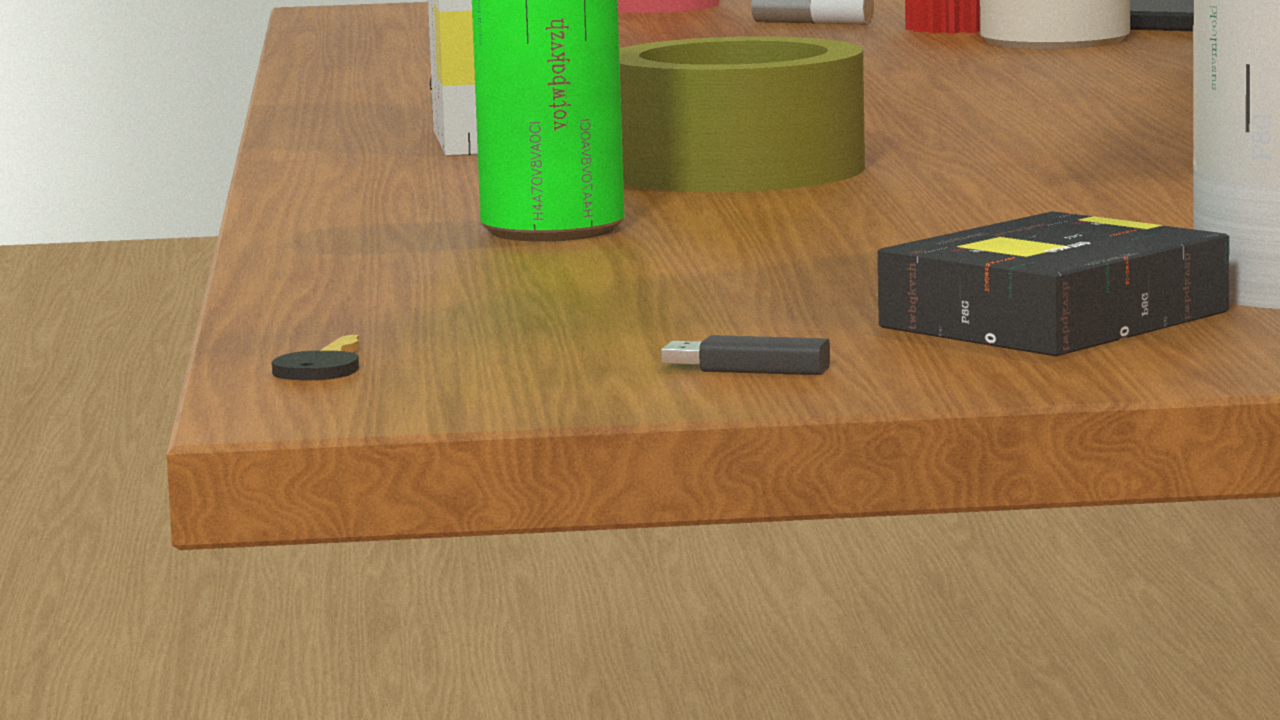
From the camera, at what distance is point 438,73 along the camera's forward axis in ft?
4.89

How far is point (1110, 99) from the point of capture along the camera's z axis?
1584 millimetres

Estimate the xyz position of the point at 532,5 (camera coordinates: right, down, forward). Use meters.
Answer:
(-0.038, -0.126, 1.247)

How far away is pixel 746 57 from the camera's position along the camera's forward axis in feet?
4.74

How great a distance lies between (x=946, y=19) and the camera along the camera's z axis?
1.84 metres

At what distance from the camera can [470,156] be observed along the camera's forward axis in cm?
147.3

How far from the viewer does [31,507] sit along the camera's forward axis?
4220mm

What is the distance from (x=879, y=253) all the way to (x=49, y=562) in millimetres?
2982

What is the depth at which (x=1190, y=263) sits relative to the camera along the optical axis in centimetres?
109.0

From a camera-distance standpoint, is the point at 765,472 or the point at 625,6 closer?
the point at 765,472

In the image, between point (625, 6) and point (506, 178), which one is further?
point (625, 6)

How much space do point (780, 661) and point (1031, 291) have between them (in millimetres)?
2484

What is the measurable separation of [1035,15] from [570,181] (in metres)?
0.56

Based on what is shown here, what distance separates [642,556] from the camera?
12.860 feet

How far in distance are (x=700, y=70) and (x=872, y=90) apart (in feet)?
0.96

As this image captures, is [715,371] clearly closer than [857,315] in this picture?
Yes

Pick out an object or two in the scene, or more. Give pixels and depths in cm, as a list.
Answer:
- box (1053,282): 104.5 cm

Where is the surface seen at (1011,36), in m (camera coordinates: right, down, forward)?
(0.188, -0.164, 1.771)
